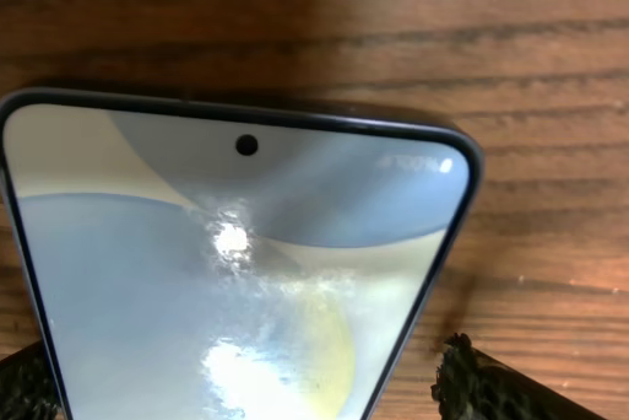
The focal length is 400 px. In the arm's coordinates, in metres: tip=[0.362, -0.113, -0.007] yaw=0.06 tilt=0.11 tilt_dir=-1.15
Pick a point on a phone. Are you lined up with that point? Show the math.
Phone: pixel (237, 229)
Spot straight below the gripper: (254, 363)
Error right in the picture ≈ -0.003 m
Error up in the picture ≈ 0.038 m
Picture right, in the arm's axes = (cos(yaw), sin(yaw)) = (cos(0.06), sin(0.06)) = (0.998, 0.060)
Picture up, in the arm's axes = (-sin(yaw), cos(yaw)) = (-0.060, 0.998)
Move = error right × picture right + error up × picture up = -0.003 × (0.998, 0.060) + 0.038 × (-0.060, 0.998) = (-0.005, 0.038) m
New position = tip + move = (0.362, -0.113) + (-0.005, 0.038) = (0.357, -0.075) m
Length of the move = √((-0.005)² + 0.038²) = 0.038 m
Lined up (within 0.02 m)? 0.038 ≥ 0.02, so no
